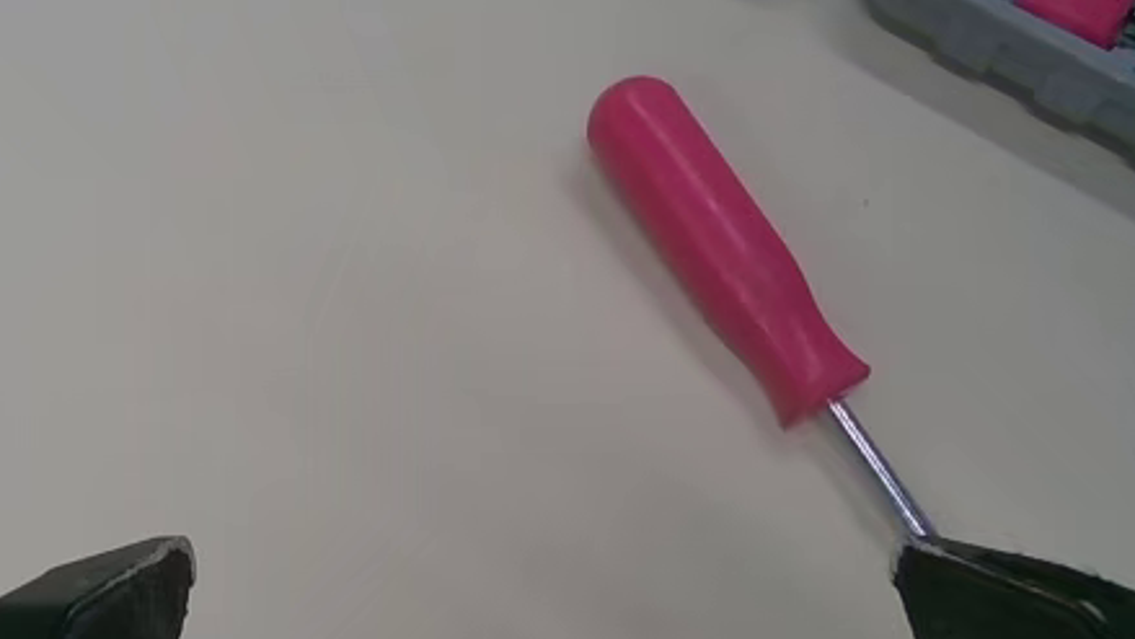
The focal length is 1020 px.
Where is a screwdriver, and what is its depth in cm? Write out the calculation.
Location: (738, 275)
Endpoints: (725, 342), (807, 284)
Apparent size = sqrt((807 - 725)^2 + (342 - 284)^2) = 100 px
Physical size ≈ 2.0 cm
Distance from the camera = focal length * physical size / apparent size = 1020 * 2.0 / 100 = 20.4 cm
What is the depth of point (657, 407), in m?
0.22
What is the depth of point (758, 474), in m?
0.22
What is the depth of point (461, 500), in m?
0.22
